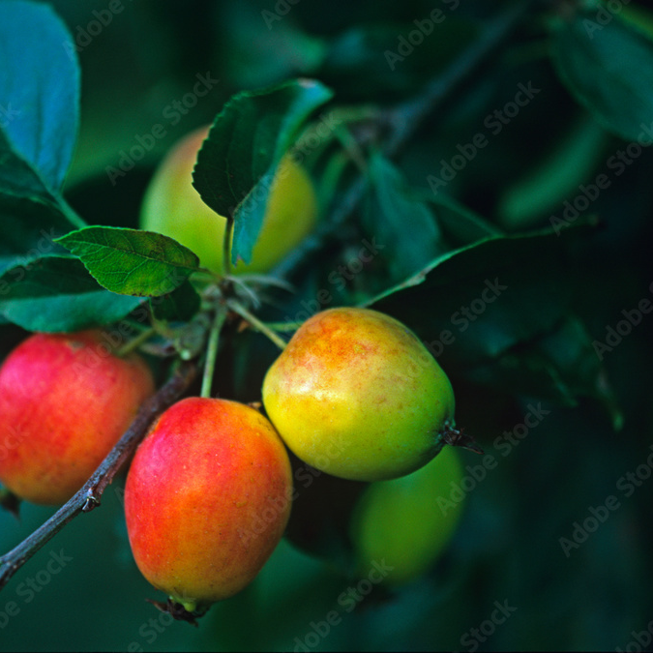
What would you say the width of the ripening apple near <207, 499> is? 29 mm
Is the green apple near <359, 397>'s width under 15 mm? no
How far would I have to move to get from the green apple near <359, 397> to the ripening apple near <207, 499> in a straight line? 32 mm
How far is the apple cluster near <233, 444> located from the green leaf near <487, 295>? 64 mm
